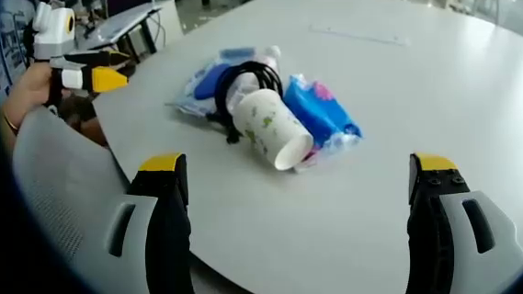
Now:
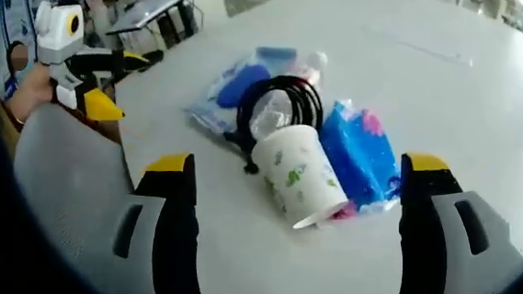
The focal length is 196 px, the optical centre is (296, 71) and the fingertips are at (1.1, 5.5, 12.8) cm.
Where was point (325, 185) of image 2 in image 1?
[291, 124]
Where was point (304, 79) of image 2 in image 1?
[264, 64]
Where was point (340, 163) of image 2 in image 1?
[302, 117]
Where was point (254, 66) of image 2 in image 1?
[220, 65]
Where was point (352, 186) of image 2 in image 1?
[314, 131]
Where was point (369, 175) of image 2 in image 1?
[326, 121]
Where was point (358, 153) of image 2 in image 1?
[315, 109]
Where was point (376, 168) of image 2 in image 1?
[331, 118]
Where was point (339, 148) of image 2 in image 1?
[299, 107]
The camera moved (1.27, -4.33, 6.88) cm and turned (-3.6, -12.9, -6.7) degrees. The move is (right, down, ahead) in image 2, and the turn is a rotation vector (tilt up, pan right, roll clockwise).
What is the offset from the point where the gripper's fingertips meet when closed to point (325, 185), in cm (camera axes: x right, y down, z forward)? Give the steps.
Same point in image 1: (291, 124)
Lens distortion: too large to triangulate
Depth ~ 12.9 cm
Right of the camera ~ 2.2 cm
Down from the camera ~ 8.7 cm
From the fingertips = (right, down, depth) - fingertips = (2.2, 8.7, 12.9) - (1.1, 5.5, 12.8) = (1.1, 3.2, 0.1) cm
Between the fingers? no
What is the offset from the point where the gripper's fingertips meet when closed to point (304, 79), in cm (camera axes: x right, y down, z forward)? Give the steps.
Same point in image 1: (264, 64)
Lens distortion: small
Corrected for the turn = (264, 64) rotated by (3.6, 12.9, 6.7) degrees = (310, 51)
Shift in y = 51 - 79 = -28 px
Pixels from centre = 51 - 71 = -20 px
Depth = (focal length * move down - pixels from centre * move ahead) / shift = (196 * (-4.33) - (-20) * 6.88) / (-28) = (-848.68 - (-137.6)) / (-28) = -711.08 / (-28) = 25.4 cm
Right of the camera = (x - centre x) * depth / focal length = (304 - 296) * 25.4 / 196 = 1.0 cm
Down from the camera = (y - centre y) * depth / focal length = (79 - 71) * 25.4 / 196 = 1.0 cm
From the fingertips = (right, down, depth) - fingertips = (1.0, 1.0, 25.4) - (1.1, 5.5, 12.8) = (-0.1, -4.5, 12.6) cm
Between the fingers? no
